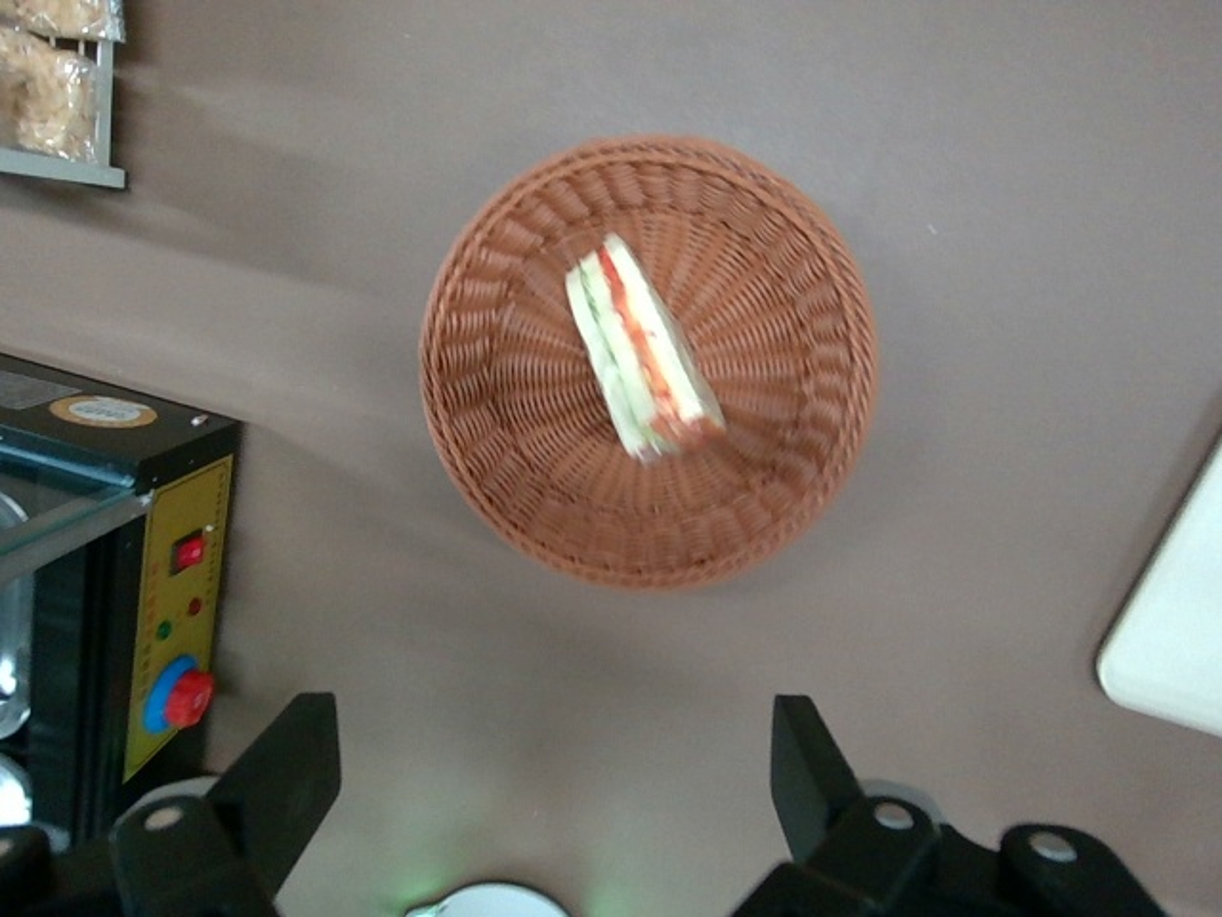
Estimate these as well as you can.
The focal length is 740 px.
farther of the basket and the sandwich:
basket
